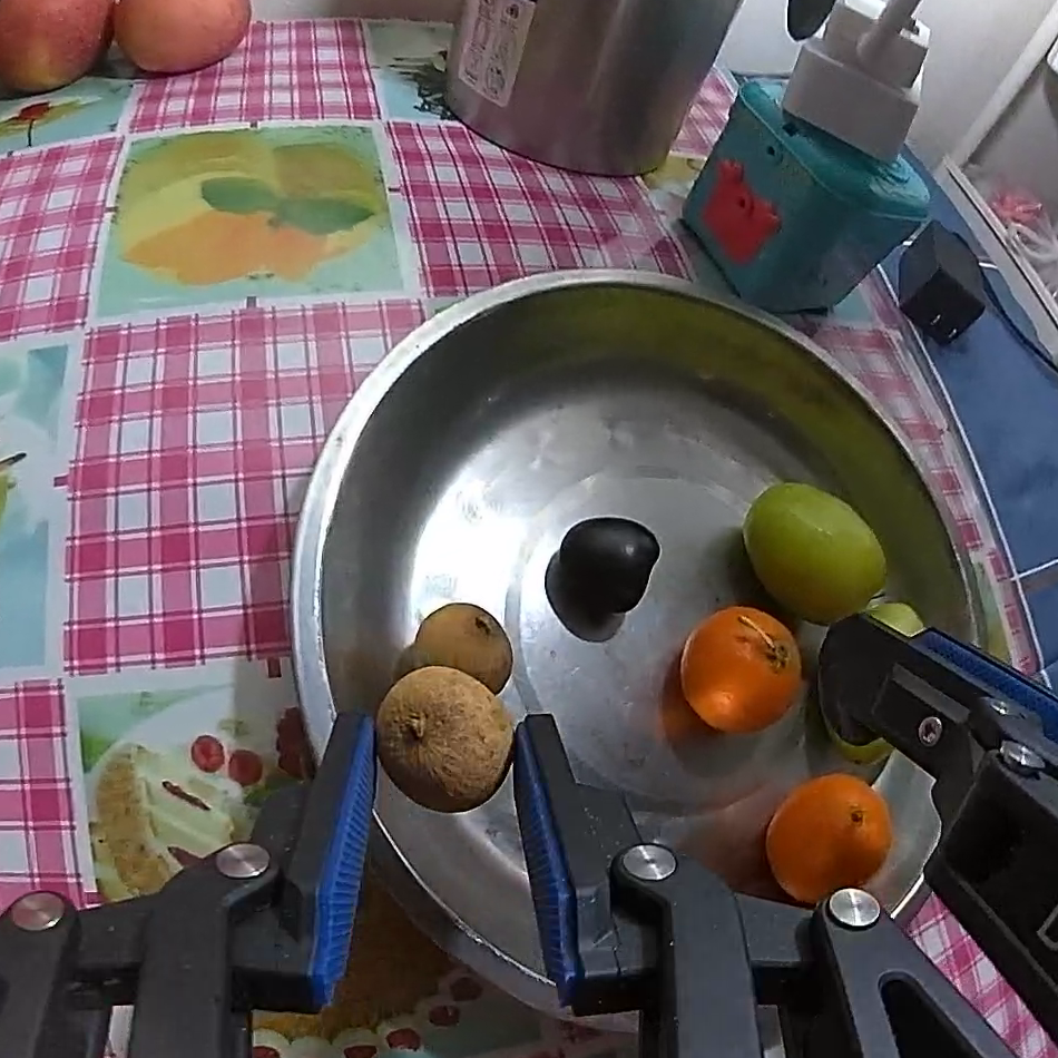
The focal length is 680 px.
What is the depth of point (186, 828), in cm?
16.3
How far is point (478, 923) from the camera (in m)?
0.14
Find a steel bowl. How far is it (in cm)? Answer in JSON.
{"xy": [425, 348], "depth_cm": 18.8}
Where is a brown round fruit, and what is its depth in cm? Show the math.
Position in the image: (444, 754)
Edges: (393, 688), (495, 791)
Apparent size = √((495 - 393)² + (791 - 688)²) = 145 px
Real size ≈ 2.6 cm
Depth = focal length · real size / apparent size = 680 · 2.6 / 145 = 12.2 cm
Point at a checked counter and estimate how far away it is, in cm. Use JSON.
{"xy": [225, 459], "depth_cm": 20.3}
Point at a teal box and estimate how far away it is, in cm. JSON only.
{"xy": [804, 214], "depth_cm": 21.5}
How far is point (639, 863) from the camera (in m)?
0.08
